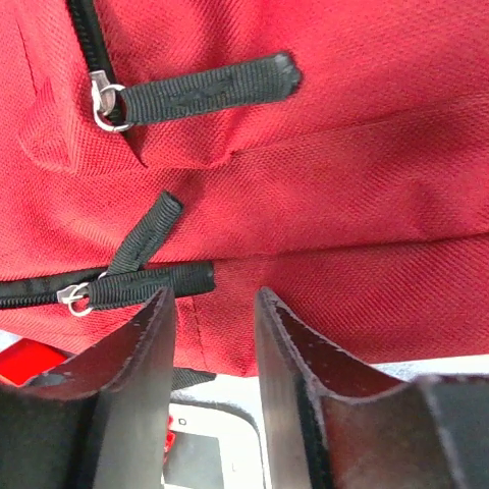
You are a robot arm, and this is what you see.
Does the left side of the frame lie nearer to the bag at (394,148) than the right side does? no
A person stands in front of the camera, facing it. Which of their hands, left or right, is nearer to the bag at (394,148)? left
